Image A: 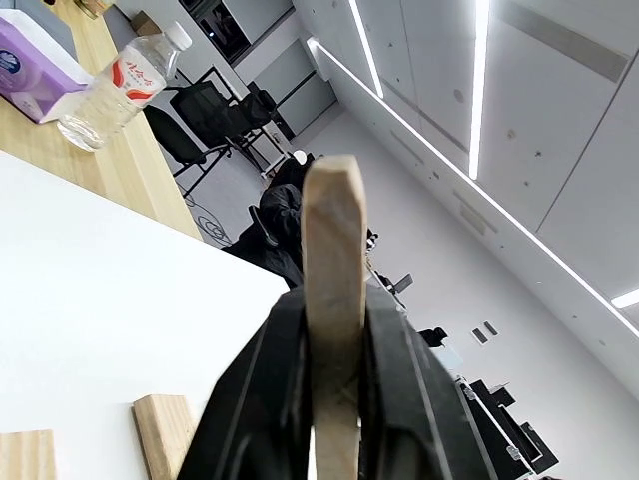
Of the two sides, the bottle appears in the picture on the left.
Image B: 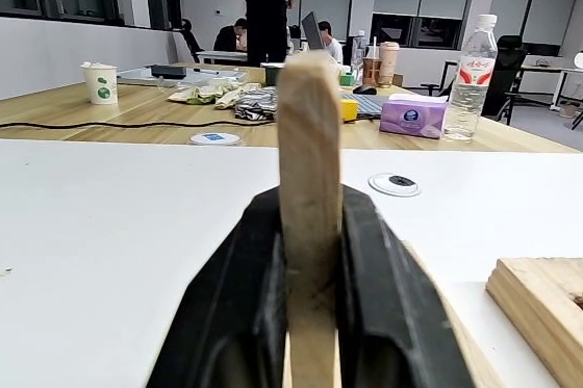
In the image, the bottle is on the right.
